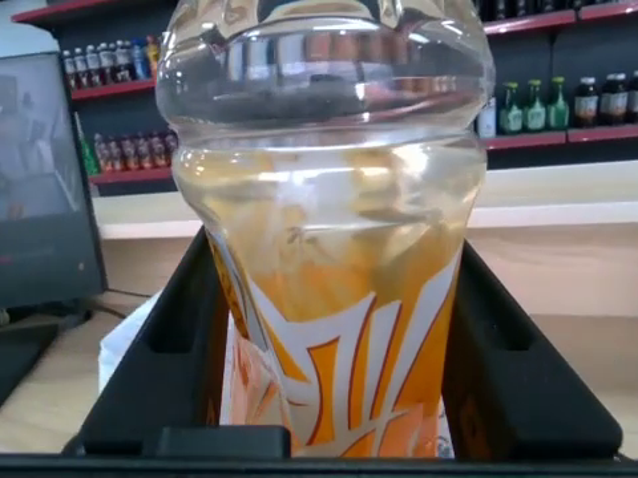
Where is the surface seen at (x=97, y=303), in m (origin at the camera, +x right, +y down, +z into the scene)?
(-0.360, 0.105, 0.679)

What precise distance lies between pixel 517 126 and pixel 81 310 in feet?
5.509

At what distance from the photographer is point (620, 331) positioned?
1.674ft

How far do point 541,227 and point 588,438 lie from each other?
1.619 ft

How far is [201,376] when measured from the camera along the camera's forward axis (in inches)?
3.00

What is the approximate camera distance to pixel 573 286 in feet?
1.748

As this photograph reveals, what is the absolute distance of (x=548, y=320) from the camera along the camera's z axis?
1.780 feet

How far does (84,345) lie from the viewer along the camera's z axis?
59.3 centimetres

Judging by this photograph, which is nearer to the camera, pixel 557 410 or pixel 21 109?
pixel 557 410

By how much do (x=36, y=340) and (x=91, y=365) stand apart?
0.117 m

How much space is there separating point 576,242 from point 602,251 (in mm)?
31

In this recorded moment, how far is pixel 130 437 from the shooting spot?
63 mm

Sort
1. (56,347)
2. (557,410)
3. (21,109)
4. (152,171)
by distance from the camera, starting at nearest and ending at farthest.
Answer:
(557,410), (21,109), (56,347), (152,171)

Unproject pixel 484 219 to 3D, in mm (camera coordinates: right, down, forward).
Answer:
(157, -18, 426)

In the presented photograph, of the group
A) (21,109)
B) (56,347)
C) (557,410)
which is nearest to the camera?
(557,410)

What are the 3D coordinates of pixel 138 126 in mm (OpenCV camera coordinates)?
(-828, -514, 1926)

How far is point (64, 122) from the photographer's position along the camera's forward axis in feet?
1.569

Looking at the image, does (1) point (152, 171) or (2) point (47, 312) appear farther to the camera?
(1) point (152, 171)

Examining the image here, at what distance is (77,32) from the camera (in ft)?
5.665

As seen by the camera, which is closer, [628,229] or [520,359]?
[520,359]

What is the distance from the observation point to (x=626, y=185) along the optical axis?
1.406 ft

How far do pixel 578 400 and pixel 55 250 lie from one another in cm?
55.0

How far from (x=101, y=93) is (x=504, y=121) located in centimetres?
164.3
